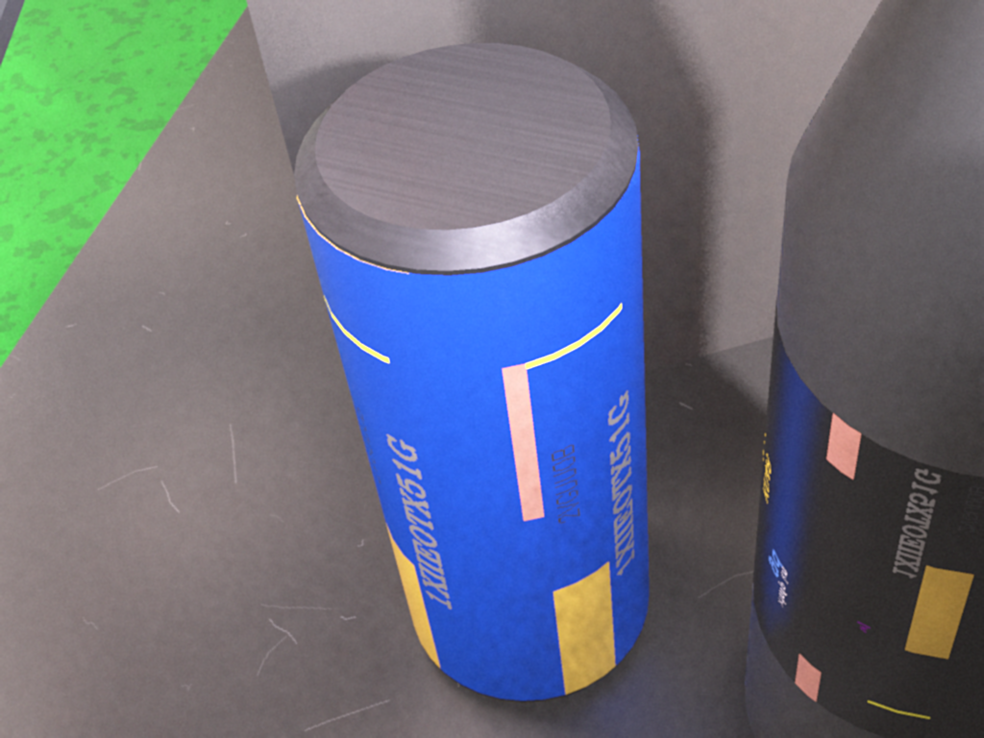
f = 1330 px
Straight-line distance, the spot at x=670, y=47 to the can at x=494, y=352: 4.1 in.
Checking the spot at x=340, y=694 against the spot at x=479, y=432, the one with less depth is the spot at x=479, y=432.
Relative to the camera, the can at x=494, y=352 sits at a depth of 7.8 in.
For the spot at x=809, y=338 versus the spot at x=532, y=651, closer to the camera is the spot at x=809, y=338.
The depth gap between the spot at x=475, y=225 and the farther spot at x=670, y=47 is 3.4 in.
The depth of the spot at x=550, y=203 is 7.4 in.
